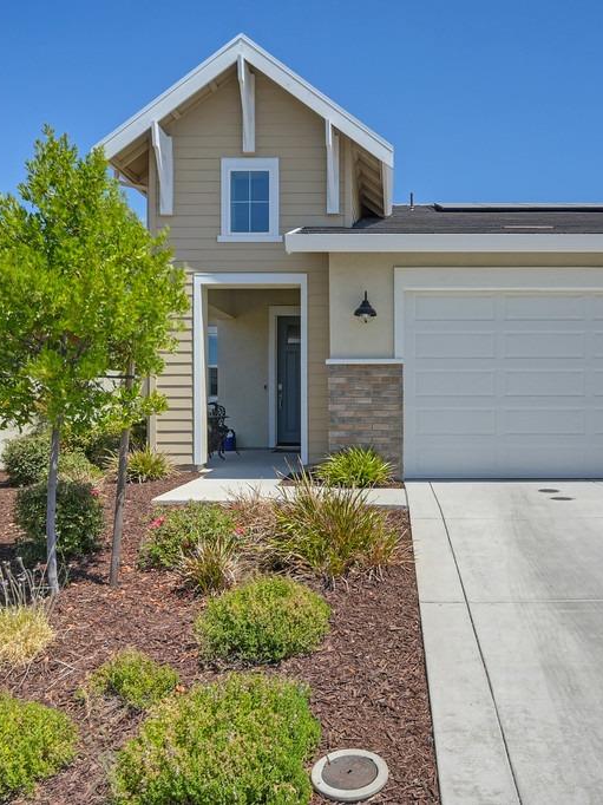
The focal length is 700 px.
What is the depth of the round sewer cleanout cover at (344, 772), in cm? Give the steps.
Opposite edges: (310, 774), (389, 774)
True size ≈ 33.5 cm
Size in the image = 389 - 310 = 79 px
Depth = focal length · true size / size in the image = 700 · 33.5 / 79 = 296.8 cm
